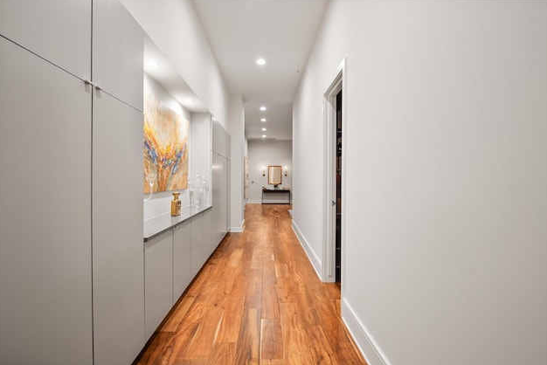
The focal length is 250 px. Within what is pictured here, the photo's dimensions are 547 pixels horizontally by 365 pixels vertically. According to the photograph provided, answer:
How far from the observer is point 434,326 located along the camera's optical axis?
1019 millimetres

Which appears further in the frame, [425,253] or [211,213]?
[211,213]

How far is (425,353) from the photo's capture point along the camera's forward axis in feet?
3.50

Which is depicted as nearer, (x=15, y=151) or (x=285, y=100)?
(x=15, y=151)

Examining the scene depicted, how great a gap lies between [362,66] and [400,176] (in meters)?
0.95

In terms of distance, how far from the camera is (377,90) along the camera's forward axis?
1565 millimetres

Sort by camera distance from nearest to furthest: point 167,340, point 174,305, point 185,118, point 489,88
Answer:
1. point 489,88
2. point 167,340
3. point 174,305
4. point 185,118

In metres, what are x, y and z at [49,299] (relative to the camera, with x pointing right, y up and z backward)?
(-0.84, -0.44, -0.94)

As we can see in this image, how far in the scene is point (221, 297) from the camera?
2.50 m

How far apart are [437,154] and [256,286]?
2329 millimetres

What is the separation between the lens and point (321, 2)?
2.77m

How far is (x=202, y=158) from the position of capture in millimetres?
3685

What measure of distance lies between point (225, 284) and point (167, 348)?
1.13m

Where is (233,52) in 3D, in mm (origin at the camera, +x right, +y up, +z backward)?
(-627, 2043, -3931)

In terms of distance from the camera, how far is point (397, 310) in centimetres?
131

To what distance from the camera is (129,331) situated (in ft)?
4.88

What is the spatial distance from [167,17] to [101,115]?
1.35 metres

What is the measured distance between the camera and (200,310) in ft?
7.34

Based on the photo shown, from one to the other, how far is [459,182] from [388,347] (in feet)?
3.39

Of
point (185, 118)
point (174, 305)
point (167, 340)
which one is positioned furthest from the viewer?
point (185, 118)

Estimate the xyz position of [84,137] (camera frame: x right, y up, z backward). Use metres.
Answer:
(-0.84, 0.20, -1.11)

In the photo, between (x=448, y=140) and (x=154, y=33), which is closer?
(x=448, y=140)

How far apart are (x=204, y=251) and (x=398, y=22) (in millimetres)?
3039
